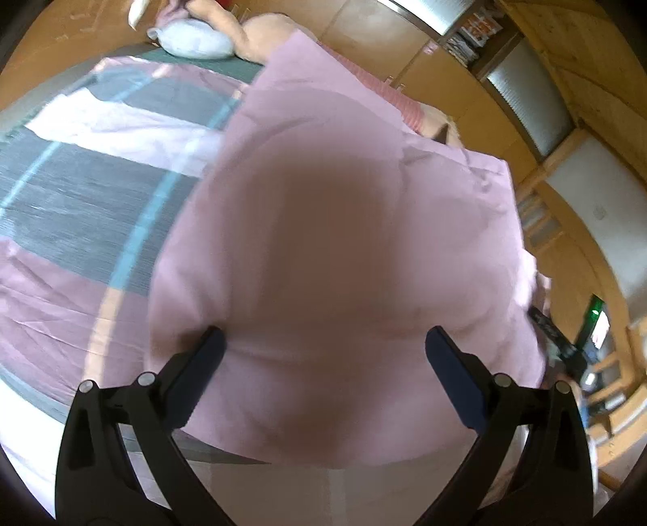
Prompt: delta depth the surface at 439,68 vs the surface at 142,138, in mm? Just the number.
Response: 549

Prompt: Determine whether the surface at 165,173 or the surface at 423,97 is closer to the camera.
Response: surface at 165,173

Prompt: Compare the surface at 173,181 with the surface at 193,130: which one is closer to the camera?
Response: surface at 173,181

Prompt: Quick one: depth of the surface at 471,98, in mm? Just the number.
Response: 866

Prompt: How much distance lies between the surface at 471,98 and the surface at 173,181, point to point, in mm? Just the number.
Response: 1292

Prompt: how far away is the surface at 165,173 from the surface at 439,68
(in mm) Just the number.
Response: 1173

